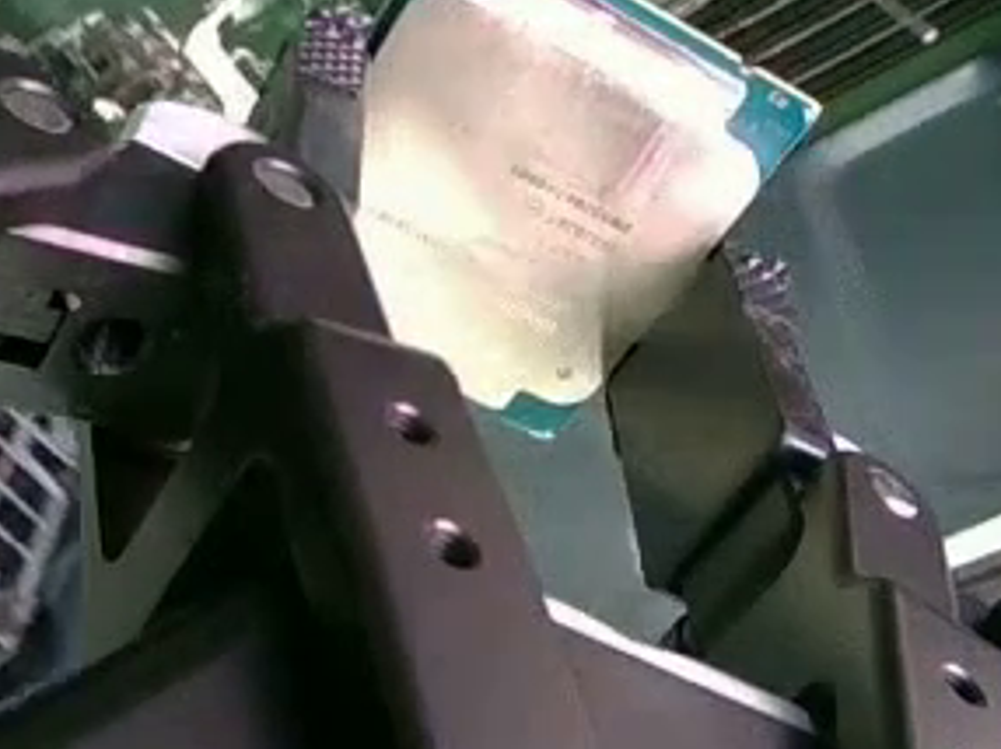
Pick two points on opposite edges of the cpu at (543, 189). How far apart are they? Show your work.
Real size ≈ 4.0 cm
Opposite edges: (362, 81), (686, 275)
Size in the image = √((686 - 362)² + (275 - 81)²) = 378 px
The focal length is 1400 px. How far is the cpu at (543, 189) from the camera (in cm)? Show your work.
Depth = focal length · real size / size in the image = 1400 · 4.0 / 378 = 14.8 cm
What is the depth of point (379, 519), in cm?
7.8
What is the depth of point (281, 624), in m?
0.078
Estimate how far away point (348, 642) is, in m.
0.073
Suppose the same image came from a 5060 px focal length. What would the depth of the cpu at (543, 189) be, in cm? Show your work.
Depth = focal length · real size / size in the image = 5060 · 4.0 / 378 = 53.5 cm
